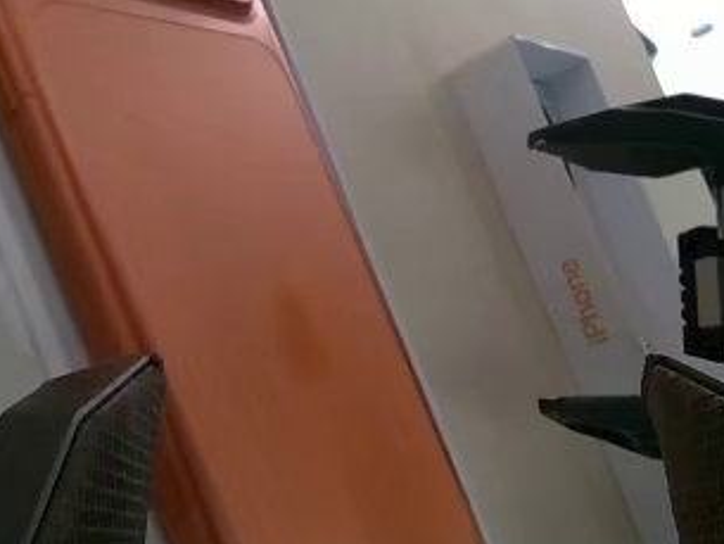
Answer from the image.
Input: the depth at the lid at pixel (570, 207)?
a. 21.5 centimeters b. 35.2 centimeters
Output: b
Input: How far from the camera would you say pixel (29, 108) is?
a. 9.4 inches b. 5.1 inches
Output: b
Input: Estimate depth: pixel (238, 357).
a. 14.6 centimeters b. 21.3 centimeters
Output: a
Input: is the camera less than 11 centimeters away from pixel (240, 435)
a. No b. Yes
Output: a
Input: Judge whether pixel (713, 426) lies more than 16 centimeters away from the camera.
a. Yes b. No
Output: b
